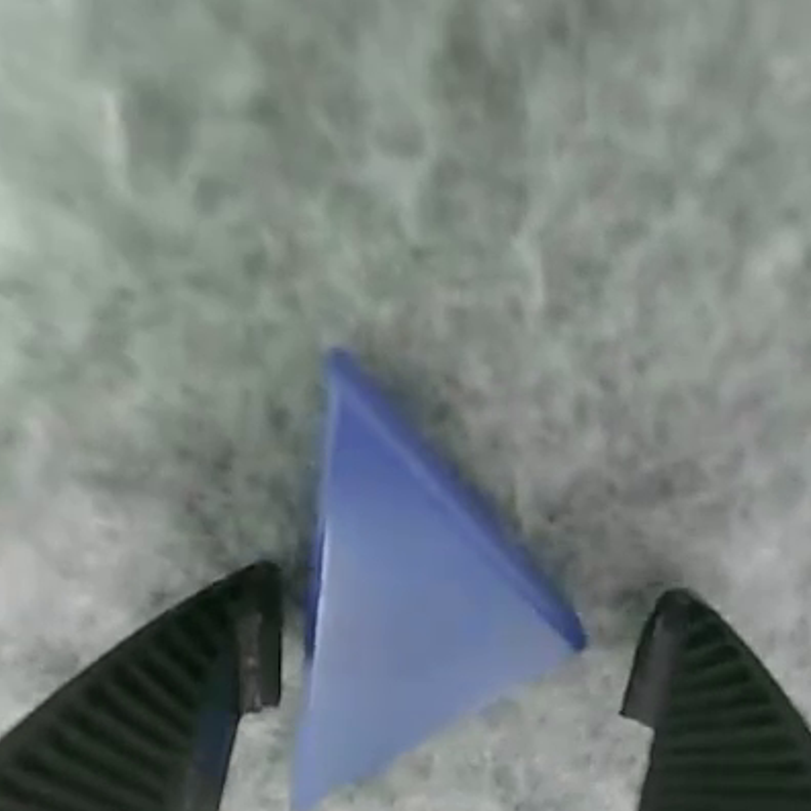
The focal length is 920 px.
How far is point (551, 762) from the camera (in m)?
0.135
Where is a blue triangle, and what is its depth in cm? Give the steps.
Position in the image: (410, 580)
Endpoints: (307, 579), (563, 597)
Span in the image = sqrt((563 - 307)**2 + (597 - 579)**2) = 257 px
Physical span ~ 3.2 cm
Depth = focal length * physical span / span in the image = 920 * 3.2 / 257 = 11.5 cm
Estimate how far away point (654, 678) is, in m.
0.107
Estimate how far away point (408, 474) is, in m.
0.106
